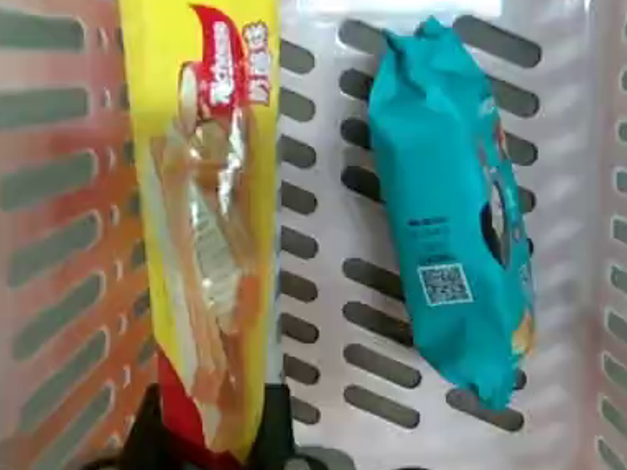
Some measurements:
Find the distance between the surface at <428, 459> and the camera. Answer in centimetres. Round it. 28 cm
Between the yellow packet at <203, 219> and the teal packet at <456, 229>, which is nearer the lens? the yellow packet
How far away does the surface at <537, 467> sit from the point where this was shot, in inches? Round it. 11 in
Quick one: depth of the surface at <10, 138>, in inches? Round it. 5 in
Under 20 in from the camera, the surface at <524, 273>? yes
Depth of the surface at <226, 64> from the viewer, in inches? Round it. 5 in
